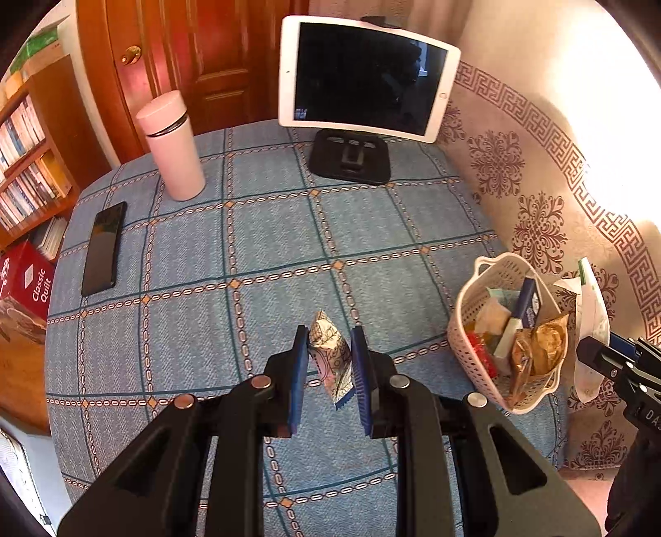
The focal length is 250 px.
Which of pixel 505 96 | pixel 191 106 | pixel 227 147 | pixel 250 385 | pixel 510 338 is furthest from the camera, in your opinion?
pixel 191 106

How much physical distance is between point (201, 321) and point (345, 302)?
0.553 feet

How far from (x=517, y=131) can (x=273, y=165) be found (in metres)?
0.419

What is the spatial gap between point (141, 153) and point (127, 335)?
90.6 centimetres

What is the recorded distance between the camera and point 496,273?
0.907 feet

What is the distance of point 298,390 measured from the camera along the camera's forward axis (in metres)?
0.079

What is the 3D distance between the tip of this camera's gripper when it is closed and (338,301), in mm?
158

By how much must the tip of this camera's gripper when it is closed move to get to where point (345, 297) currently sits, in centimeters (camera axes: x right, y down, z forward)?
(2.1, -0.4, 16.1)

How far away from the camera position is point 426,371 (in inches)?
10.07

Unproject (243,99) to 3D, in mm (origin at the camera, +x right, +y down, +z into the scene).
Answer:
(-301, -613, 722)

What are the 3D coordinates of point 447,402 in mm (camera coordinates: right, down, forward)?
(39, 43, 69)

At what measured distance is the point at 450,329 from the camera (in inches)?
9.70

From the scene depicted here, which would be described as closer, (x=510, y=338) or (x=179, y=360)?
(x=510, y=338)

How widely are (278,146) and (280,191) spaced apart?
120 mm

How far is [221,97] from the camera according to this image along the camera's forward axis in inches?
27.03

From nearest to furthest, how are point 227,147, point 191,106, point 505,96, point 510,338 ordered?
point 510,338 < point 505,96 < point 227,147 < point 191,106

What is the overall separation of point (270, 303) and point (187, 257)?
13.1 centimetres

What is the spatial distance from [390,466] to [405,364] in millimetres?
119

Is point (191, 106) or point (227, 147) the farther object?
point (191, 106)

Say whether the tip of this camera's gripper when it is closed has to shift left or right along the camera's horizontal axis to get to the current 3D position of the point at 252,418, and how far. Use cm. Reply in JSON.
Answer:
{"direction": "left", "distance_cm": 2.1}

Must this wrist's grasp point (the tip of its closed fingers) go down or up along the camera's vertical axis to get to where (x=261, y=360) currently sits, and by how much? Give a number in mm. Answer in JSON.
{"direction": "down", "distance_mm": 59}

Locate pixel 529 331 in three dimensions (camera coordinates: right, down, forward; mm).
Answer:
(221, 66, 209)

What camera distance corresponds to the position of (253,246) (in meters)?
0.312

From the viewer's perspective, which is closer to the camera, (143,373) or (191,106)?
(143,373)

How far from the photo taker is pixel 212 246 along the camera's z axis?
305 mm

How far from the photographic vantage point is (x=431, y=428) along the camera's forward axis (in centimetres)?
5.5

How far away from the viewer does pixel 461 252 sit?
0.339 meters
